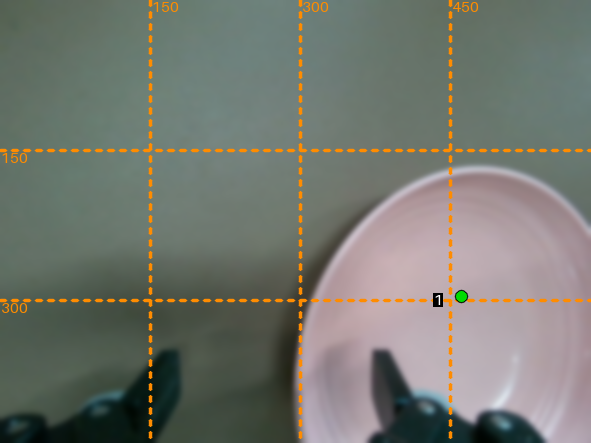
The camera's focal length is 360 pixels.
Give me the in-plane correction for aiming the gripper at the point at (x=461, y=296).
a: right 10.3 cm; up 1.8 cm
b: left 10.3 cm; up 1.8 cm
a

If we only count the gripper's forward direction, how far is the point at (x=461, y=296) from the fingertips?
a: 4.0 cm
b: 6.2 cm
a

